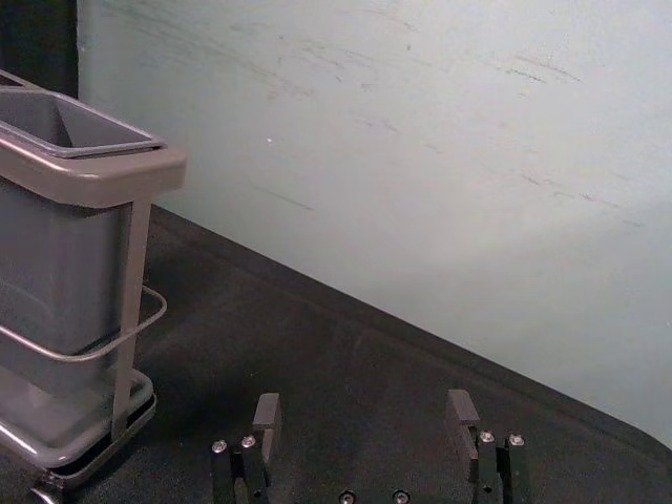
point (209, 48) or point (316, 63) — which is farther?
point (209, 48)

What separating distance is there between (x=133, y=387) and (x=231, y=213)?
59.4cm

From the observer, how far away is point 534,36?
55.4 centimetres

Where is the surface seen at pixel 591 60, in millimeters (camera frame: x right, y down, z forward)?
(340, -256, 544)

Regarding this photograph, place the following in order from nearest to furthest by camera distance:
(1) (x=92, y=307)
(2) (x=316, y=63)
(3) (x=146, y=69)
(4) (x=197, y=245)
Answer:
(1) (x=92, y=307), (4) (x=197, y=245), (2) (x=316, y=63), (3) (x=146, y=69)

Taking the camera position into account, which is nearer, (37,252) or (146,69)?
(37,252)

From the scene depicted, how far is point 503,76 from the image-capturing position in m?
0.58

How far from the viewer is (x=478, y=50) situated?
0.58 meters

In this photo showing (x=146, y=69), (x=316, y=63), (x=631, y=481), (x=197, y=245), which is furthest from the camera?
(x=146, y=69)

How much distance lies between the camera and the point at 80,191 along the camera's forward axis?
0.13 meters

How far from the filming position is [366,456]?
0.898 feet

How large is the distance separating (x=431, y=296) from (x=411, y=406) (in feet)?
1.42

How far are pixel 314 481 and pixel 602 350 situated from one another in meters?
0.62

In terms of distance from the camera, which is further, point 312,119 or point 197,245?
point 312,119

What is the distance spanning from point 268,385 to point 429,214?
18.33 inches

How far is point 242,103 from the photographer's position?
71.7 centimetres

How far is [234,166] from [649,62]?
0.64 meters

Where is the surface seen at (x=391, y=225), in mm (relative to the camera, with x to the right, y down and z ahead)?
(96, -48, 714)

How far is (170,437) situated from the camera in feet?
0.81

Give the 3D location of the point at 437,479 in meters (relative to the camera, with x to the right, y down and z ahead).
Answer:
(0.067, 0.150, 0.271)

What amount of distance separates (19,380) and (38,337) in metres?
0.05

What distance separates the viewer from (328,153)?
27.66 inches

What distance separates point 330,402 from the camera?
0.30 m
